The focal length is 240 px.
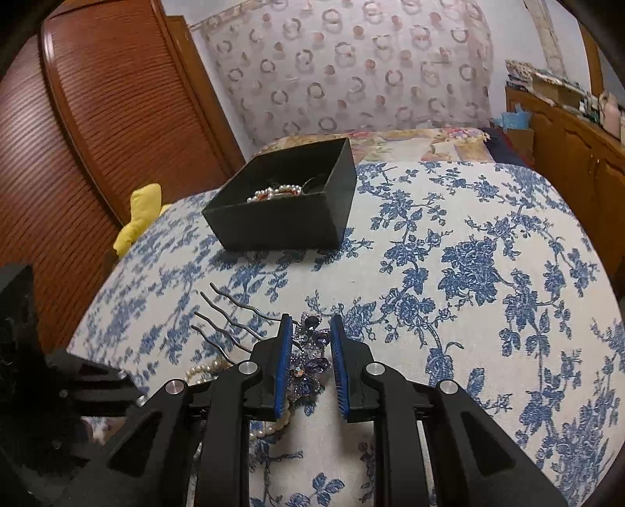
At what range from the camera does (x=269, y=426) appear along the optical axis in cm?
11.8

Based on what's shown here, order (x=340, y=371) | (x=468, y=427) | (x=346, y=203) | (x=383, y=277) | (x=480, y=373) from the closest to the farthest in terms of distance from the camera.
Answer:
(x=468, y=427), (x=340, y=371), (x=480, y=373), (x=383, y=277), (x=346, y=203)

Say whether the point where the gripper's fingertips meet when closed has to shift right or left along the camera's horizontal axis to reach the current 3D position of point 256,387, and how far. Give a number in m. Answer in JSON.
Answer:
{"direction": "left", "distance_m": 0.020}

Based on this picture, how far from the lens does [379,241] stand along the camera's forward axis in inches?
7.85

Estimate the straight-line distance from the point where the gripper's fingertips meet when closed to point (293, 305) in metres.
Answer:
0.053

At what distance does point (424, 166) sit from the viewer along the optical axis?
0.267 m

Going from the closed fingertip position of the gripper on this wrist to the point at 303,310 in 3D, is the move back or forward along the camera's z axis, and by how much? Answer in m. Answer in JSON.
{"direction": "forward", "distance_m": 0.045}

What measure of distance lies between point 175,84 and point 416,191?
1319 millimetres

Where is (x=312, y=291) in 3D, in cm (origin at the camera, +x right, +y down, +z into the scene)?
(0.1, 2.1, 18.4)

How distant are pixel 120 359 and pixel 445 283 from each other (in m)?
0.320

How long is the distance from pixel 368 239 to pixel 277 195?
4.68 inches

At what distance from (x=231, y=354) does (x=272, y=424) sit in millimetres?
64

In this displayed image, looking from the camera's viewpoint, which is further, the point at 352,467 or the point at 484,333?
the point at 484,333

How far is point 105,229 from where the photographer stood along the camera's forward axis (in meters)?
0.667

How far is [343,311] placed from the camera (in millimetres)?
164

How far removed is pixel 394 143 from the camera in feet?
3.361

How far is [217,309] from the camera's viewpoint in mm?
199

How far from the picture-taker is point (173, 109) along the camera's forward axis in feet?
2.846

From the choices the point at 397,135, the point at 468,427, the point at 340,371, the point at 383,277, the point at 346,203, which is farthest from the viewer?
the point at 397,135

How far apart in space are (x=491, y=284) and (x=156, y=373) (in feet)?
0.925

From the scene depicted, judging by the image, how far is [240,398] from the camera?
0.211 feet

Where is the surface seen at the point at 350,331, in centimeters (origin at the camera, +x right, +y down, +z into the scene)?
(2.5, 4.5, 15.1)

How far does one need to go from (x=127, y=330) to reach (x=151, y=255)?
0.146 m

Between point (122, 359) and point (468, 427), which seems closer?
point (468, 427)

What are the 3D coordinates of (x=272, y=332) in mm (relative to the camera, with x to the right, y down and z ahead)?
(-28, 50, 168)

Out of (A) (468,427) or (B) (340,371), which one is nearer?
(A) (468,427)

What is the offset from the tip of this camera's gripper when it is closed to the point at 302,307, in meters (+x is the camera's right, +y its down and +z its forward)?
(-0.008, -0.004, 0.047)
